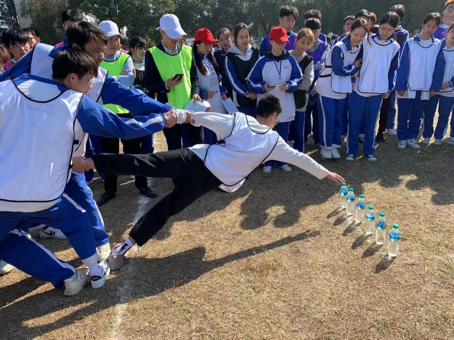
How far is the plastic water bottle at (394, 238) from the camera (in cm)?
317.4
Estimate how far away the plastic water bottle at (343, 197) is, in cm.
416.0
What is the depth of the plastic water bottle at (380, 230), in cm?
336.7
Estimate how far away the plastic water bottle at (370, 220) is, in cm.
355.1
